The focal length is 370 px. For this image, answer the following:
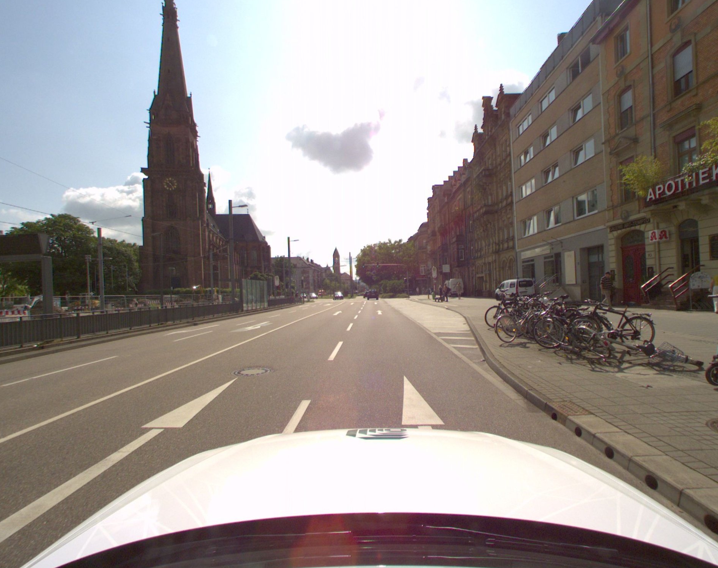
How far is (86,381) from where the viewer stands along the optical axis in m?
6.85

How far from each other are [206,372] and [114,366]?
2.97m

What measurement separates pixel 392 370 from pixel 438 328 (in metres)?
7.13

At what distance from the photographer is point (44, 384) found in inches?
278

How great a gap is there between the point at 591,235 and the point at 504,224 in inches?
611

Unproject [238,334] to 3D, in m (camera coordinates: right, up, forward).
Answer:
(-4.45, -1.88, 13.91)

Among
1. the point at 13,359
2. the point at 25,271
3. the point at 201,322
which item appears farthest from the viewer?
the point at 25,271

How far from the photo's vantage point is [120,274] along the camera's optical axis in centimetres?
7772

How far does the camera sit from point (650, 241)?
1740 cm

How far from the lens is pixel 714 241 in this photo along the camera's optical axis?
1417cm

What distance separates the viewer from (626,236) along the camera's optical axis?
65.1 ft

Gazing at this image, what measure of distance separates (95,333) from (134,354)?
552 cm

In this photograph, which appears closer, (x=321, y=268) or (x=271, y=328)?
(x=271, y=328)

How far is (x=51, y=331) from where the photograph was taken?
12.5 m

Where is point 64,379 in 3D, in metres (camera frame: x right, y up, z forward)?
(-5.75, -1.84, 7.43)

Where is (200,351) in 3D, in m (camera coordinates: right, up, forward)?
(-4.23, -1.79, 10.05)

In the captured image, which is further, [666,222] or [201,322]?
[201,322]

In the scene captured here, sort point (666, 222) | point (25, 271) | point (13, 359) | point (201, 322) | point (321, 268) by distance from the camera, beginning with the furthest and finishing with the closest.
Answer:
point (25, 271), point (321, 268), point (201, 322), point (666, 222), point (13, 359)

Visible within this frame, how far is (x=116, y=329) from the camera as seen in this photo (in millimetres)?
15592

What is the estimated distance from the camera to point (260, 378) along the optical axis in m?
6.51

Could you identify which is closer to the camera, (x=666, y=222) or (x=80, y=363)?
(x=80, y=363)

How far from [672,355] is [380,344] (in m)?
6.32

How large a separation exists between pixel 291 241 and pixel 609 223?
37.1m
